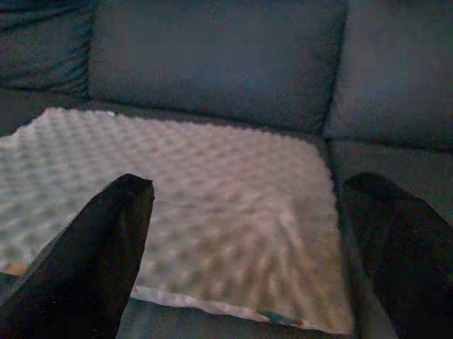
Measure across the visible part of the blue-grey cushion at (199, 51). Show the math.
Physical span ≈ 47.4 cm
Opposite edges: (93, 39), (336, 67)
Span in pixels = √((336 − 93)² + (67 − 39)²) = 245 px
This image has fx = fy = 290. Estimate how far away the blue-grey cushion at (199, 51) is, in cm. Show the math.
Depth = focal length × physical span ÷ span in pixels = 290 × 47.4 ÷ 245 = 56.1 cm
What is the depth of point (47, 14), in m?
0.577
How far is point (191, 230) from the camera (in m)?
0.216
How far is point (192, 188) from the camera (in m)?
0.275
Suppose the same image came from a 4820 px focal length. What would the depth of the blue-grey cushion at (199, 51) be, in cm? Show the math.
Depth = focal length × physical span ÷ span in pixels = 4820 × 47.4 ÷ 245 = 932.5 cm
